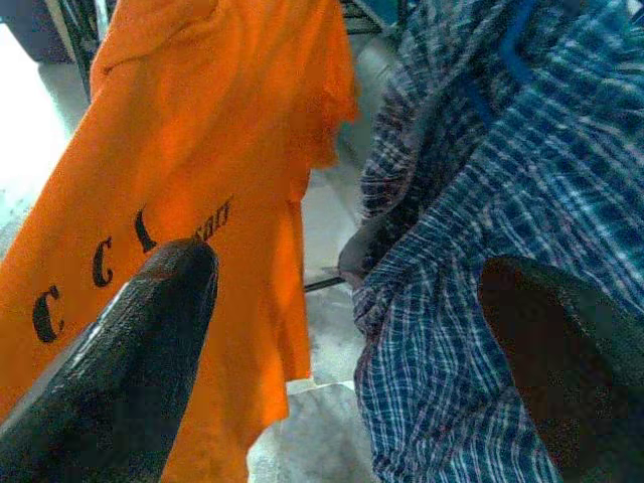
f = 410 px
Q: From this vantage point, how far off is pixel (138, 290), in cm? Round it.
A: 7 centimeters.
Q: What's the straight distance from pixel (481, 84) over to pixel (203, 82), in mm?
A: Close to 183 millimeters.
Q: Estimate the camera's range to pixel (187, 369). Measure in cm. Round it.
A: Approximately 8 centimeters.
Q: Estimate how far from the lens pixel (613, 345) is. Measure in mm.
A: It's 63 millimeters away.
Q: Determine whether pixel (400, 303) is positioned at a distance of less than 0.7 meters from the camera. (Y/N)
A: Y
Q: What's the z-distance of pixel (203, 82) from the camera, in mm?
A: Close to 250 millimeters.
